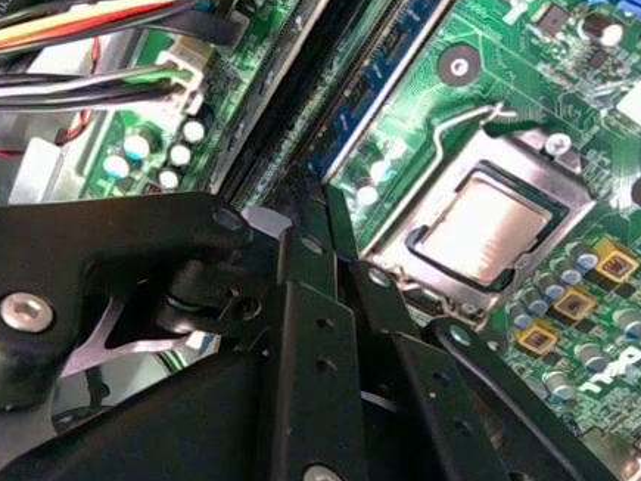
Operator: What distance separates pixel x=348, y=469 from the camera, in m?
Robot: 0.070
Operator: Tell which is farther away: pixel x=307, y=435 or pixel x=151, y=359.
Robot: pixel x=151, y=359
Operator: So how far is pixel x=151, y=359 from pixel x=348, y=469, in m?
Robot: 0.186
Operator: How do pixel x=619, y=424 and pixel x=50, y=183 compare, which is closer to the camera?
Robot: pixel x=50, y=183
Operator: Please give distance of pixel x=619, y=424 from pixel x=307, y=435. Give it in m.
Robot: 0.218
